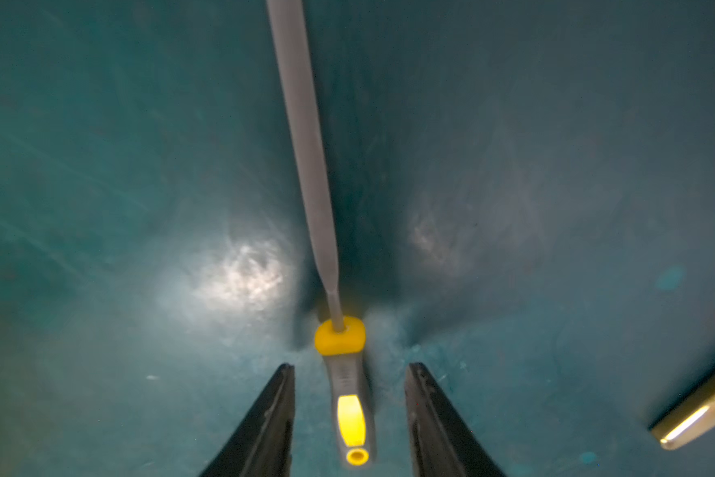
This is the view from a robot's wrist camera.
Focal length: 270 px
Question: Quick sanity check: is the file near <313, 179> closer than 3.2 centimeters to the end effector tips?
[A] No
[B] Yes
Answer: A

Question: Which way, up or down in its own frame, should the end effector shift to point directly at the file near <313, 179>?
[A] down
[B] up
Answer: B

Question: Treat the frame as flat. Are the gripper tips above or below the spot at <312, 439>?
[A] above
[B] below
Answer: A

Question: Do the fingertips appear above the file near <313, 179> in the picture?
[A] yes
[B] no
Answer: B

